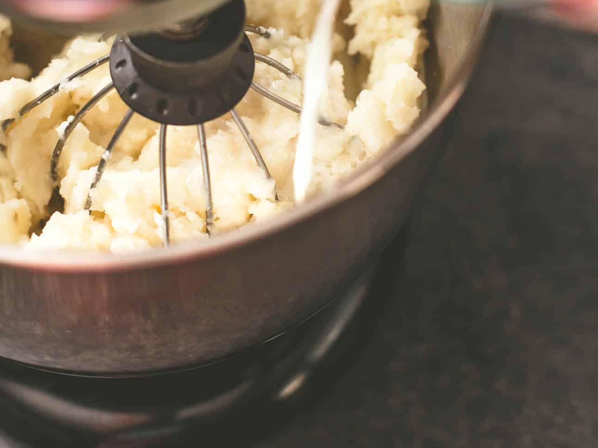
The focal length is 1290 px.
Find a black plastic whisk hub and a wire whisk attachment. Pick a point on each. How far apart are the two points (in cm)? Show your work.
Black plastic whisk hub: at (187, 68), depth ~ 38.2 cm
Wire whisk attachment: at (173, 100), depth ~ 39.4 cm
Offset across the image ~ 1.1 cm
Depth offset = 39.4 - 38.2 = 1.2 cm
Straight-line distance = sqrt(offset across the image**2 + depth offset**2) = sqrt(1.1**2 + 1.2**2) = 1.6 cm
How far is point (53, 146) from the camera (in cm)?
47.3
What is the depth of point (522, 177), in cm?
53.1
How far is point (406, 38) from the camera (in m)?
0.46
